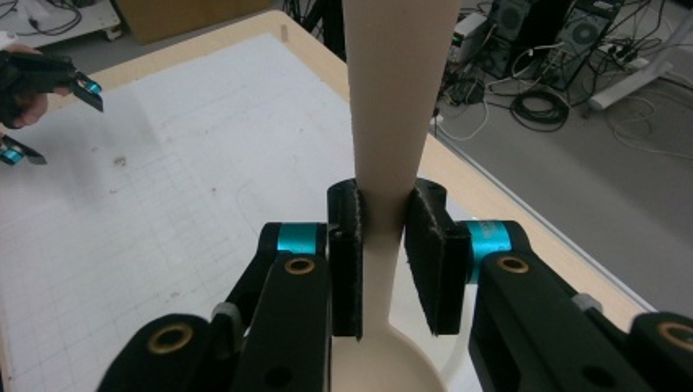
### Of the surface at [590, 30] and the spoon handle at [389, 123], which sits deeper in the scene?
The surface at [590, 30].

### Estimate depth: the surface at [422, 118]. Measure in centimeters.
7.8 cm.

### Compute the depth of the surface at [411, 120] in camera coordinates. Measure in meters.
0.077 m.

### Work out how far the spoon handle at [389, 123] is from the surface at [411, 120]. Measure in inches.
0.2 in.

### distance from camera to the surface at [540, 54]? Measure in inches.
60.1 in.

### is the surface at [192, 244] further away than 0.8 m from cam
No.

